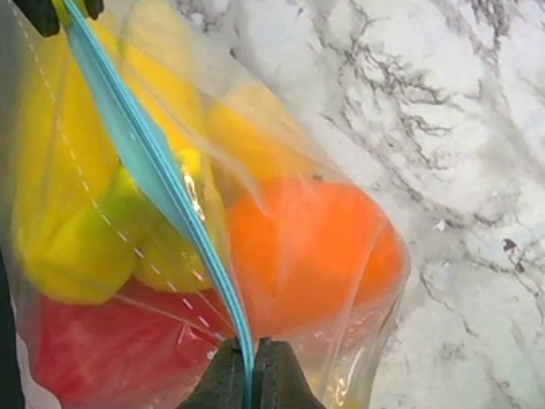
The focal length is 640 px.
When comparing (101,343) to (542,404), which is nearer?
(101,343)

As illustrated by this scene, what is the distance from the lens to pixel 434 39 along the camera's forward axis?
499 mm

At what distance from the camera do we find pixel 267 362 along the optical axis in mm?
120

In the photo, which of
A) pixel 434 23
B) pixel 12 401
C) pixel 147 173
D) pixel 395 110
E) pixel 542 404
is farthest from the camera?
pixel 434 23

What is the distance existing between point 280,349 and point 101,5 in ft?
0.34

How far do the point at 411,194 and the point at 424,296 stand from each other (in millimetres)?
75

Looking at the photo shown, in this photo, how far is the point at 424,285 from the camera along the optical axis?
404 millimetres

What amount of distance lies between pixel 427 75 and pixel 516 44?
2.84 inches

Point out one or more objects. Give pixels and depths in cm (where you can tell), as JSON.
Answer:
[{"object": "red fruit", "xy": [104, 348], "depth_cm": 18.4}, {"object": "orange fruit", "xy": [309, 254]}]

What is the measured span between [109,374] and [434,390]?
0.803 ft

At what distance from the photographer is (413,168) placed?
1.465ft

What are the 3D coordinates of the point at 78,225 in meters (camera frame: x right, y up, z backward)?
(-0.050, -0.006, -0.165)

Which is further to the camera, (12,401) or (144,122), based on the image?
(12,401)

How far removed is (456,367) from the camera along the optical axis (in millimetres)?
376

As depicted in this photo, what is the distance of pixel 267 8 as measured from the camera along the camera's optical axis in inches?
21.11

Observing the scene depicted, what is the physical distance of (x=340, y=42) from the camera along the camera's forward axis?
0.51 meters

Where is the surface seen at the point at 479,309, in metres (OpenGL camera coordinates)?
(0.131, -0.066, -0.392)

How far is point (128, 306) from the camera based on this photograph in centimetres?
18.1
